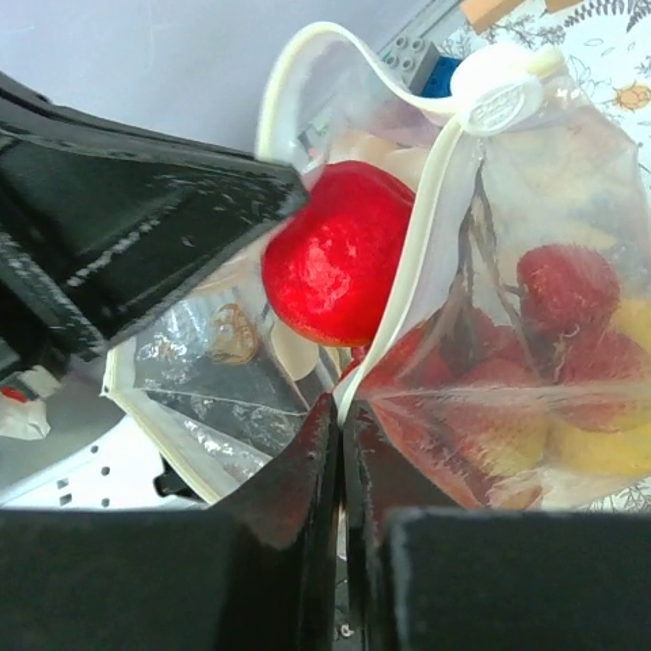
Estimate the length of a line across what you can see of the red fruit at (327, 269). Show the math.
True size ≈ 6.7 cm
Edges: (305, 337), (363, 163)
Size in pixels = sqrt((363 - 305)^2 + (337 - 163)^2) = 183 px
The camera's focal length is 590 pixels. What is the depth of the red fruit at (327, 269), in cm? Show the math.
Depth = focal length * true size / size in pixels = 590 * 6.7 / 183 = 21.6 cm
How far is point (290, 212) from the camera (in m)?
0.189
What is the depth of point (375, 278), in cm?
20.8
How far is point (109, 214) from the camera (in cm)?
17.1
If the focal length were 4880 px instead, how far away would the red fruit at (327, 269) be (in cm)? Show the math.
Depth = focal length * true size / size in pixels = 4880 * 6.7 / 183 = 178.7 cm
